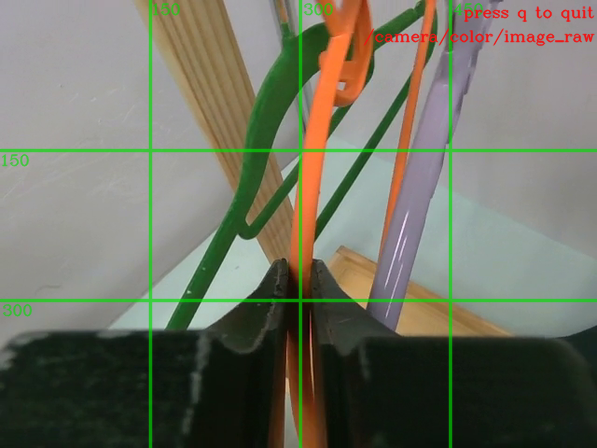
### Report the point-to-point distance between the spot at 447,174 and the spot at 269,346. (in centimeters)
approximately 69 centimeters

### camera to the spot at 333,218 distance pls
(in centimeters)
approximately 73 centimeters

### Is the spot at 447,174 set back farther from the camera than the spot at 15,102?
yep

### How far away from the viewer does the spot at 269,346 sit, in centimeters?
approximately 7 centimeters

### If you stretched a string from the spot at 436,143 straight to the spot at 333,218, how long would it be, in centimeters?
approximately 59 centimeters

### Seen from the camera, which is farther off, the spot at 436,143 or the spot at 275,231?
the spot at 275,231

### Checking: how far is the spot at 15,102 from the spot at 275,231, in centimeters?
approximately 37 centimeters

